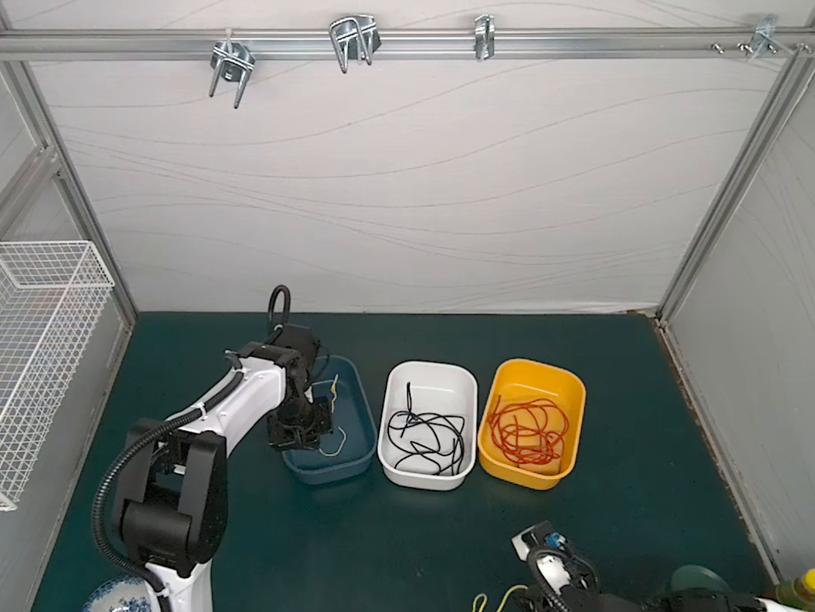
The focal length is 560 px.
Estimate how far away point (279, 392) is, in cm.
69.9
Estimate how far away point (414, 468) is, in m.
0.98
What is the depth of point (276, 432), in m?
0.86
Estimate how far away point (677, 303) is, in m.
1.23
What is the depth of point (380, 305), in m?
1.21
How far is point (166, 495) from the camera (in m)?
0.54
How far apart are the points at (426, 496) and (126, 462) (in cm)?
58.0
